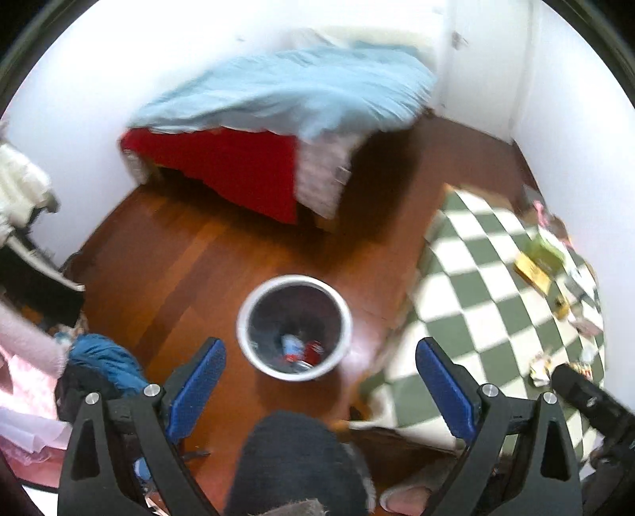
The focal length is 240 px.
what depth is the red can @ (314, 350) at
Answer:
0.673 m.
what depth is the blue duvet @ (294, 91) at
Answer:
0.540 m.
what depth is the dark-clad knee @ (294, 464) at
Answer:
0.206 m.
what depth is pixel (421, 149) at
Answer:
1.482 m.
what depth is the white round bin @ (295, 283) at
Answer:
0.578 m.
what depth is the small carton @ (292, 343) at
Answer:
0.710 m.
